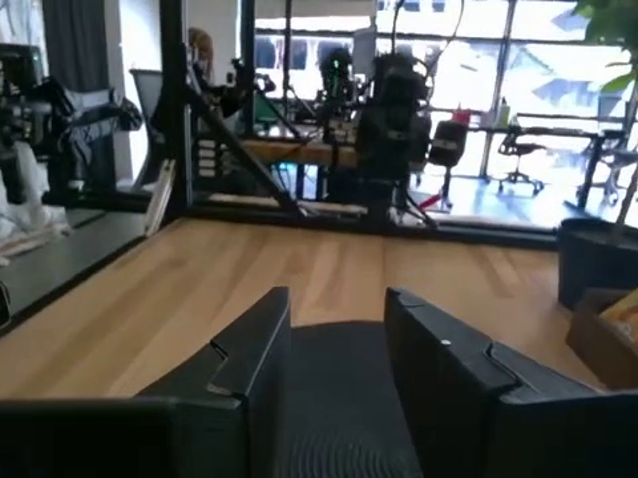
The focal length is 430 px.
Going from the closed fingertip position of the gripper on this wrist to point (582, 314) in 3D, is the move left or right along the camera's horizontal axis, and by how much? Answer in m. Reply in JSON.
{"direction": "right", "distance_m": 0.257}

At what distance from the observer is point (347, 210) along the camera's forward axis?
2.657 feet

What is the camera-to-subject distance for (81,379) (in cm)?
35.4

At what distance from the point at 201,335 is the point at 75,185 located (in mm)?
559

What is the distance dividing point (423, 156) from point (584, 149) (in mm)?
4012

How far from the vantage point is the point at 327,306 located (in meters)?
0.51

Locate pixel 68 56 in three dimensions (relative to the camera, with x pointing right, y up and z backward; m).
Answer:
(-1.651, 1.205, -2.780)

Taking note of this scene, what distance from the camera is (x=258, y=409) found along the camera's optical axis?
0.204ft

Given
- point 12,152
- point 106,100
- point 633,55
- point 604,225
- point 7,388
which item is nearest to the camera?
point 7,388

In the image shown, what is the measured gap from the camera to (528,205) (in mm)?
3701

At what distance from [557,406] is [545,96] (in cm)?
463.0

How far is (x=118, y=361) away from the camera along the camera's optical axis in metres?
0.38

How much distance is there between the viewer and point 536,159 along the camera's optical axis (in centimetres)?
405.4

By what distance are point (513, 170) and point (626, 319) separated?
13.502 ft

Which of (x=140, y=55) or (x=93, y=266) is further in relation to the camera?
(x=140, y=55)

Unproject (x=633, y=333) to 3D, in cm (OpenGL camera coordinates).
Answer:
(27.9, -8.4, -39.2)

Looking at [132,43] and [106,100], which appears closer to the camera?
[106,100]

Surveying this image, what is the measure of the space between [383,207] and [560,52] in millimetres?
4061

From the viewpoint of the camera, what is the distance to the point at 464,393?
2.70 inches

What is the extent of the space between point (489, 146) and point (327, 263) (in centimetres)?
401.5

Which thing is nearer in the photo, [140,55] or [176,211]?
[176,211]

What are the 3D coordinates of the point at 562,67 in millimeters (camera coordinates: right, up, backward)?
(2169, 1533, -3908)

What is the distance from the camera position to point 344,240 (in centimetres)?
72.7

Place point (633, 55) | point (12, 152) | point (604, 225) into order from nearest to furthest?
point (633, 55) < point (604, 225) < point (12, 152)

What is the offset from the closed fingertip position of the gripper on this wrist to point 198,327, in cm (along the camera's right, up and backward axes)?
(-13.1, -7.3, -33.4)

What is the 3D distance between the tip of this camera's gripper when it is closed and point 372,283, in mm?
474

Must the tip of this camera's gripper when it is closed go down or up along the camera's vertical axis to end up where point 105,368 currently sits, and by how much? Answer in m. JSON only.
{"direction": "down", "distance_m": 0.094}
